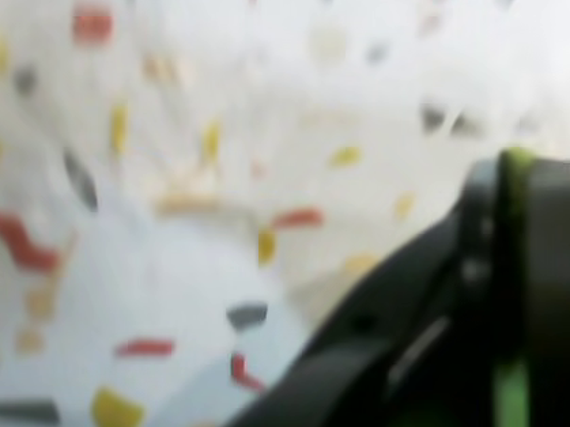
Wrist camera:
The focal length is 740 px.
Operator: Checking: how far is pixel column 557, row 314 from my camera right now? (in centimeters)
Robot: Around 8.8cm.
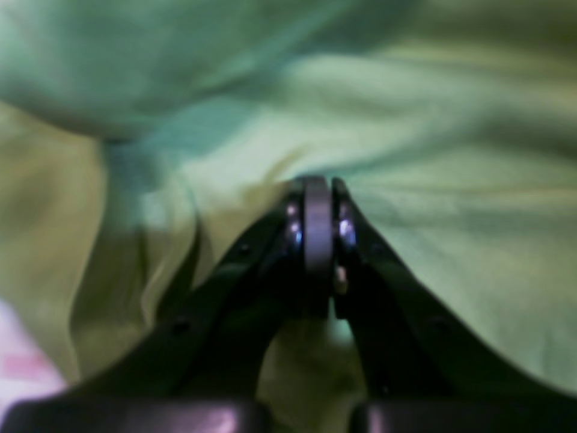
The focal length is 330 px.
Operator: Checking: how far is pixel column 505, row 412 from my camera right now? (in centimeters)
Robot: Around 3.8cm.
